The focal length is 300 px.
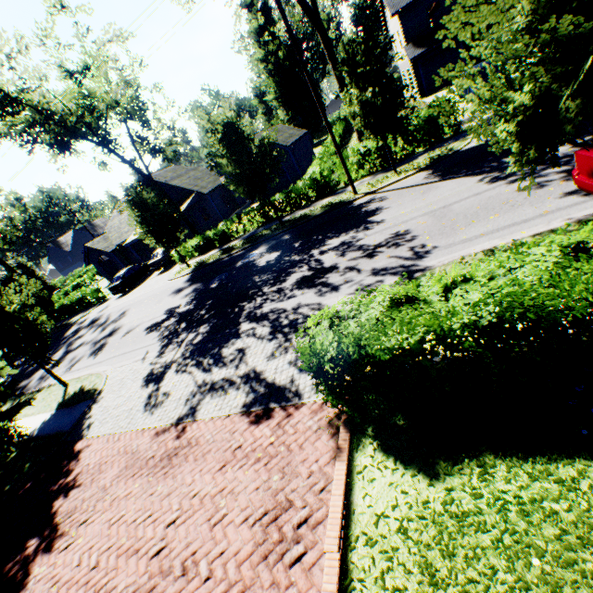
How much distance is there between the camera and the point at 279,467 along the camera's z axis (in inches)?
197

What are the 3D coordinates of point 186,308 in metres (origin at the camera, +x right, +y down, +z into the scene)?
(-5.47, 0.58, 14.77)

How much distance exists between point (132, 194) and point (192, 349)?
45.2 ft

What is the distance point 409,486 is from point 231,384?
16.4ft

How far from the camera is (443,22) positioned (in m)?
4.00

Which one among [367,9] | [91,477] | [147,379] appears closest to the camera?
[91,477]

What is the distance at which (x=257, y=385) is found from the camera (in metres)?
7.20

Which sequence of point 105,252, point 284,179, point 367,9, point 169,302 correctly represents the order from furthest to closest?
point 367,9 > point 105,252 > point 284,179 > point 169,302

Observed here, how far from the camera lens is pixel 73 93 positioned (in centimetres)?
1630

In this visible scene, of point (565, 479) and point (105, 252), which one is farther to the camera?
point (105, 252)

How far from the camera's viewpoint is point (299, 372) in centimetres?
681

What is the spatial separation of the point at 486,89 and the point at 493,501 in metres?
5.64

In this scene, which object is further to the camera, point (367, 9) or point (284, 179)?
point (367, 9)

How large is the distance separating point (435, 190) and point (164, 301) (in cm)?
1547

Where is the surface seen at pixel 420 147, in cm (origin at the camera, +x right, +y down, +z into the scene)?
(694, -835, 1664)

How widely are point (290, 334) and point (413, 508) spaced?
5138mm

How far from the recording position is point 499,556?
2859 mm

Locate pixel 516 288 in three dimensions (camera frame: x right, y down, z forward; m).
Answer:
(2.61, -0.09, 3.52)

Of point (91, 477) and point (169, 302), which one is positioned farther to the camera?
point (169, 302)

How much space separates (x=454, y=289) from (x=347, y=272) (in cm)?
521

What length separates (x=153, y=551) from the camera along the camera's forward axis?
470cm

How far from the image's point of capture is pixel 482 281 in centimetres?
379

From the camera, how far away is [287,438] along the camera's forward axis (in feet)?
18.0
